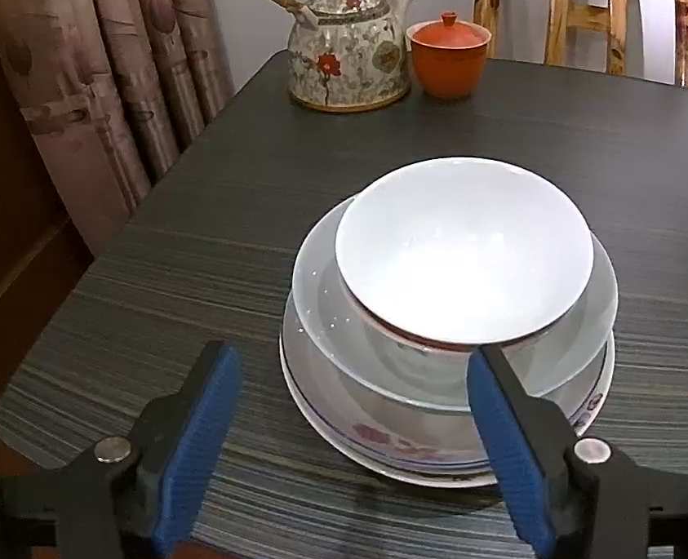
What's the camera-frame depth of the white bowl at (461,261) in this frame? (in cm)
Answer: It's about 22.3 cm away.
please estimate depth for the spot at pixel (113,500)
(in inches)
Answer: Somewhere near 2.7 in.
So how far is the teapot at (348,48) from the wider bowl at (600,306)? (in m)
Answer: I get 0.355 m.
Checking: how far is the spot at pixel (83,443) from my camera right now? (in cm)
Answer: Maybe 25.6 cm.
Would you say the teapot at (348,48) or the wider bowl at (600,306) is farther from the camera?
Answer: I think the teapot.
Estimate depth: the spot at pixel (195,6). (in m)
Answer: The spot at pixel (195,6) sits about 0.802 m away.
